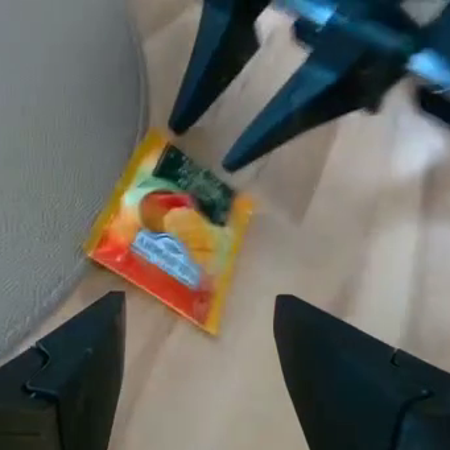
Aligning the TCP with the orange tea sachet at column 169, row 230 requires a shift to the left.
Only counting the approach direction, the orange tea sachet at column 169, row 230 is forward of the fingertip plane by 79mm.
